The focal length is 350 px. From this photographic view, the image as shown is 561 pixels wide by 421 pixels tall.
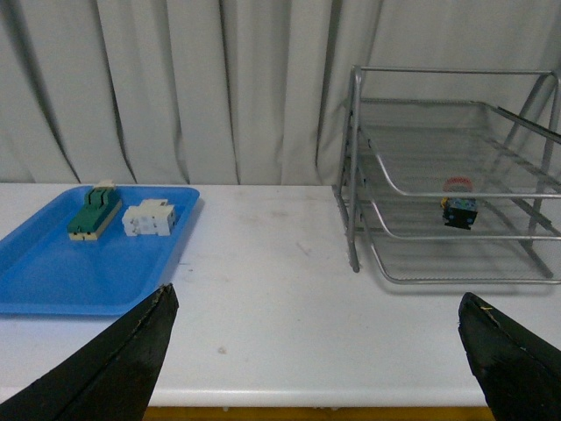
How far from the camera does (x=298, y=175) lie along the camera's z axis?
0.711 m

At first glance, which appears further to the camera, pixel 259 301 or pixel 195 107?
pixel 195 107

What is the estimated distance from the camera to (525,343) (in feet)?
0.249

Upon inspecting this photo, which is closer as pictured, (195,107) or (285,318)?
(285,318)

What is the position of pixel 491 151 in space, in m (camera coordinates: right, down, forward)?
(0.381, -0.116, 0.627)

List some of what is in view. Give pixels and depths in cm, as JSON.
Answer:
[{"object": "white table", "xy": [264, 290], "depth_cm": 47.1}, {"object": "blue tray", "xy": [53, 273], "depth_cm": 50.2}]

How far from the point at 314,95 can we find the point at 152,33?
0.283 m

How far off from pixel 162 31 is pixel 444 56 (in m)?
0.476

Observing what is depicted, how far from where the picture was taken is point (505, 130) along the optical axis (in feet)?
1.966

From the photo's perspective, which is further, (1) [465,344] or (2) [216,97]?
(2) [216,97]

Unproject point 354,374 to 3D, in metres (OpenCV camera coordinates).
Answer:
(0.078, 0.167, 0.365)

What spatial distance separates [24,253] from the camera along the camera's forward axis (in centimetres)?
53.9

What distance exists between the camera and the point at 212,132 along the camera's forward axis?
662 mm

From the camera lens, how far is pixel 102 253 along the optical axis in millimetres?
539

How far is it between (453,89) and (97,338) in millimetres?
699

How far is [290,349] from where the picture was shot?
1.284 feet

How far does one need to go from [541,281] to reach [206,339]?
0.460 m

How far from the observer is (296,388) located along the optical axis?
1.153 ft
